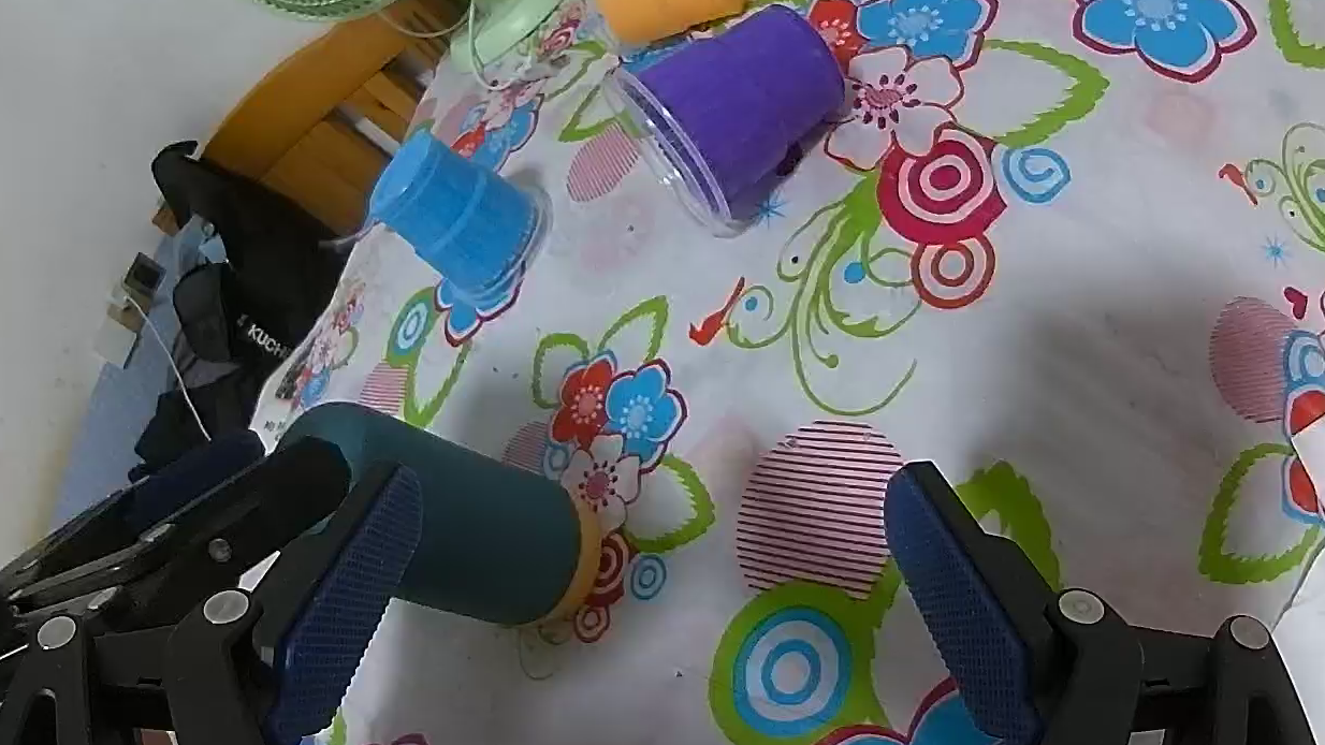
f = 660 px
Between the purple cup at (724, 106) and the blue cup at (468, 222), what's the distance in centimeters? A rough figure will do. 16
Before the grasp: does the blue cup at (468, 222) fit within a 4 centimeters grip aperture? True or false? False
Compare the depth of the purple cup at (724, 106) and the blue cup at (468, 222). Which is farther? blue cup
